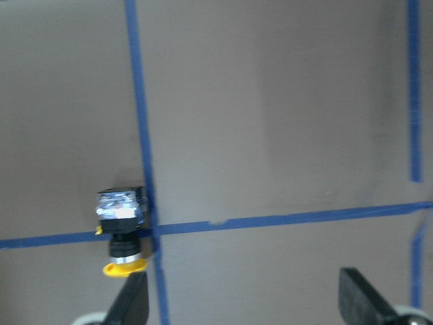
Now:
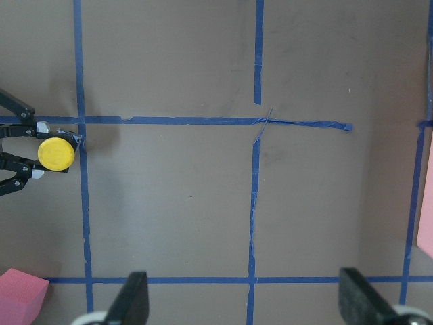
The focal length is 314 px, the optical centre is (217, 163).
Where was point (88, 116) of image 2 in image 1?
[164, 224]
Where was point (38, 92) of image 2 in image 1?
[93, 199]
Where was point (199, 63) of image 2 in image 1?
[320, 132]
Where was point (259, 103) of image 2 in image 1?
[419, 180]
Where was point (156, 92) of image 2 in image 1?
[258, 181]
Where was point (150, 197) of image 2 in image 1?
out of view
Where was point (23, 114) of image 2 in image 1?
moved
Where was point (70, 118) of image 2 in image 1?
[138, 229]
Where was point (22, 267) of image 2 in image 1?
out of view
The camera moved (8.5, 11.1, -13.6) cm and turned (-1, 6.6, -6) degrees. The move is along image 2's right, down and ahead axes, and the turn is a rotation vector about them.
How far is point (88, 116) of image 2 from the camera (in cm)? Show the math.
Match in image 1: (164, 224)
Lens distortion: small
Without the rotation = (164, 224) rotated by (1, -6.6, 6) degrees = (120, 212)
Parallax in y = 212 - 116 = 96 px
Pixels from centre = 212 - 163 = 49 px
Depth = (focal length × move down - pixels from centre × move ahead) / parallax = (314 × 11.1 - 49 × (-13.6)) / 96 = (3485.4 - (-666.4)) / 96 = 4151.8 / 96 = 43.2 cm
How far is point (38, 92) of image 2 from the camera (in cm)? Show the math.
Match in image 1: (93, 199)
Lens distortion: small
Without the rotation = (93, 199) rotated by (1, -6.6, 6) degrees = (46, 179)
Parallax in y = 179 - 92 = 87 px
Pixels from centre = 179 - 163 = 16 px
Depth = (focal length × move down - pixels from centre × move ahead) / parallax = (314 × 11.1 - 16 × (-13.6)) / 87 = (3485.4 - (-217.6)) / 87 = 3703 / 87 = 42.6 cm
